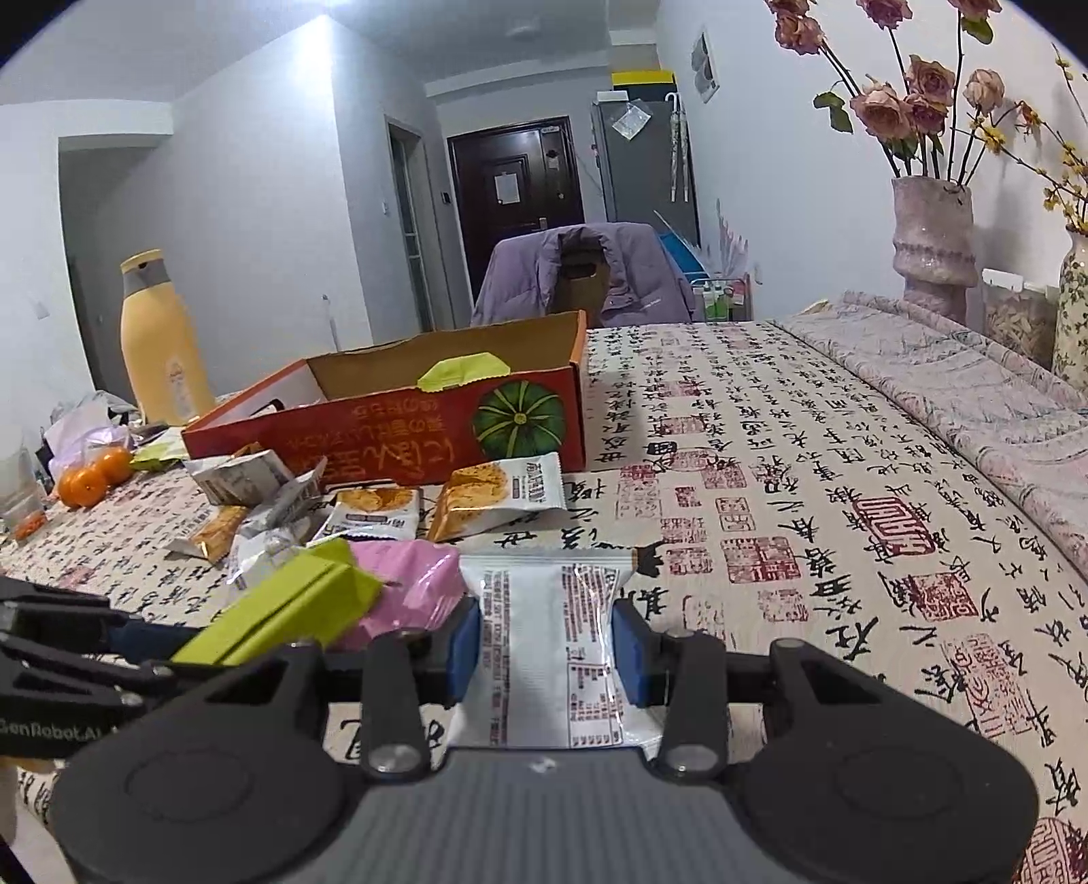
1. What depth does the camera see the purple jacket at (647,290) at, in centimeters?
about 120.2 centimeters
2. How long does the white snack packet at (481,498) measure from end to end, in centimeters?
about 7.6 centimeters
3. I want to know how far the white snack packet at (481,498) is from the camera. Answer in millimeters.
about 285 millimeters
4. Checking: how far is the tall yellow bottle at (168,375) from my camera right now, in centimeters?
about 62.6 centimeters
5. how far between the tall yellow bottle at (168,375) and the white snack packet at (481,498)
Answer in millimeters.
about 685 millimeters
